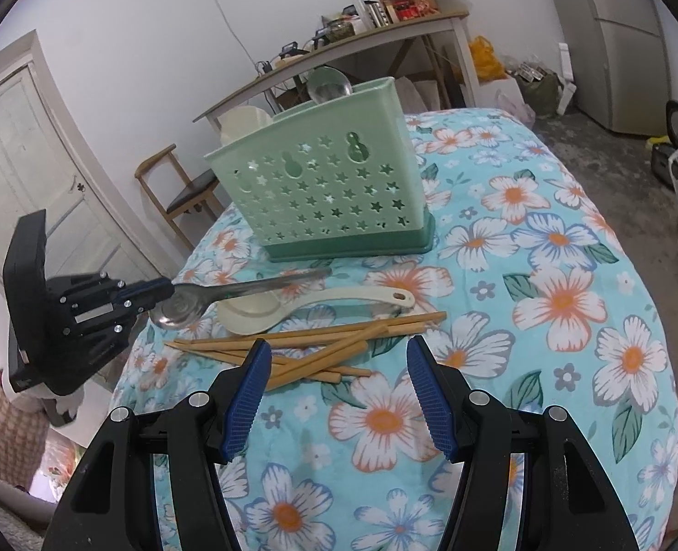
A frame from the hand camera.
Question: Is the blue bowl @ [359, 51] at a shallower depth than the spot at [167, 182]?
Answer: Blue bowl not found

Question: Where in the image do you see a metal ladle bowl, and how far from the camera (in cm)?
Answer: [329, 83], 18 cm

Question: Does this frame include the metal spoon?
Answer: Yes

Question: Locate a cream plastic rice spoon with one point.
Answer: [253, 322]

